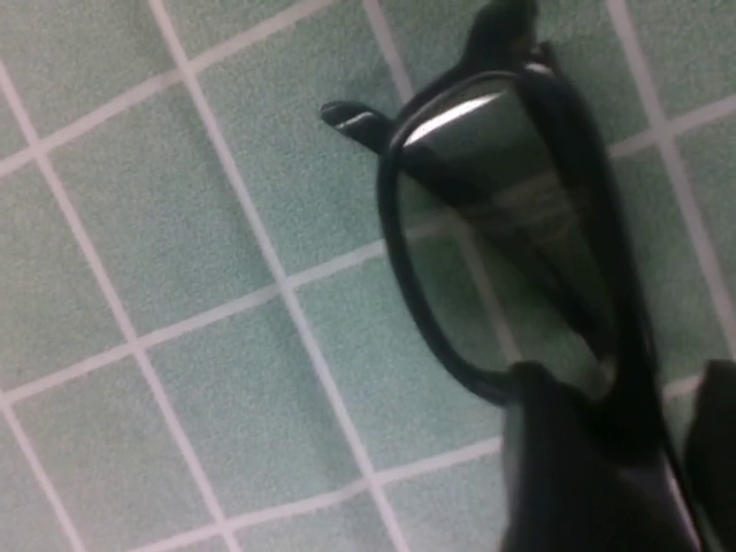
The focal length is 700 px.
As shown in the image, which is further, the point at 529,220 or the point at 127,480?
the point at 127,480

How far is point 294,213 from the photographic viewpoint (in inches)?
6.53

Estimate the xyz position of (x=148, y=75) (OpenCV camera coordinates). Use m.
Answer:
(-0.051, -0.051, 0.165)

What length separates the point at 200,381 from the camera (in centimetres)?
17.9

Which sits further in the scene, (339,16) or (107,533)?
(107,533)

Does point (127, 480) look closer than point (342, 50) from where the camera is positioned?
No

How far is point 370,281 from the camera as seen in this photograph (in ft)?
0.544

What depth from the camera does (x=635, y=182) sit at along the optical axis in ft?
0.486

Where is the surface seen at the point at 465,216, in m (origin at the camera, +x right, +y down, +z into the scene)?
(0.022, -0.016, 0.151)

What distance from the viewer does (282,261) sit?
0.554 ft

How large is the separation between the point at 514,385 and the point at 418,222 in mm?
64

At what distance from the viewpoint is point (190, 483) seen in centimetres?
18.5

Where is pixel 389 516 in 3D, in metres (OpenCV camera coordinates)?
(0.006, 0.056, 0.175)

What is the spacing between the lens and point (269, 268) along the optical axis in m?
0.170

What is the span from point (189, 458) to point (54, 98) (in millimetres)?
96

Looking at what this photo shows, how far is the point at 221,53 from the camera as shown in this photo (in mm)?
161

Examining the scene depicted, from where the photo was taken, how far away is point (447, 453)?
0.169 meters

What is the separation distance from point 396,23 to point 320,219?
1.82 inches

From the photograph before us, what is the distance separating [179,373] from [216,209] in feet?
0.143

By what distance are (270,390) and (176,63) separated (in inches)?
3.21
